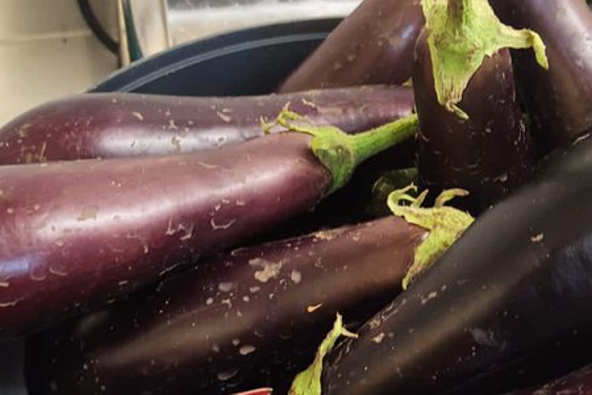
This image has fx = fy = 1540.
Find the depth of the long slender eggplant @ <230, 317>. Give it in cm. Write numbers in words. sixty-one centimetres
